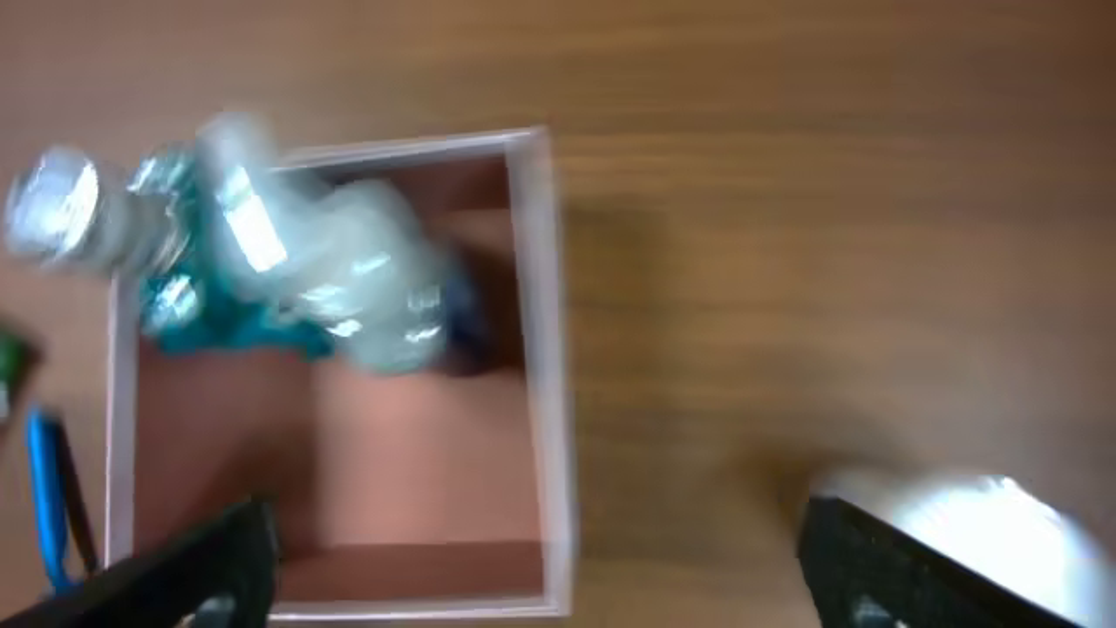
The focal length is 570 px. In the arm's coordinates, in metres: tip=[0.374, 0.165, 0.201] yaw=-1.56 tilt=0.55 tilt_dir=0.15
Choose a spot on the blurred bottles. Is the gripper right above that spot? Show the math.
Blurred bottles: at (332, 271)
Spot straight below the gripper: (586, 423)
Gap right in the picture ≈ -0.081 m
Gap up in the picture ≈ 0.058 m
Picture right, in the arm's axes = (cos(yaw), sin(yaw)) = (cos(-1.56), sin(-1.56)) = (0.011, -1.000)
Picture up, in the arm's axes = (-sin(yaw), cos(yaw)) = (1.000, 0.011)
Move = gap right * picture right + gap up * picture up = -0.081 * (0.011, -1.000) + 0.058 * (1.000, 0.011) = (0.057, 0.082) m
New position = tip + move = (0.374, 0.165) + (0.057, 0.082) = (0.431, 0.247) m
Distance to move = sqrt(0.057^2 + 0.082^2) = 0.100 m
Lined up (within 0.02 m)? 0.100 >= 0.02, so no
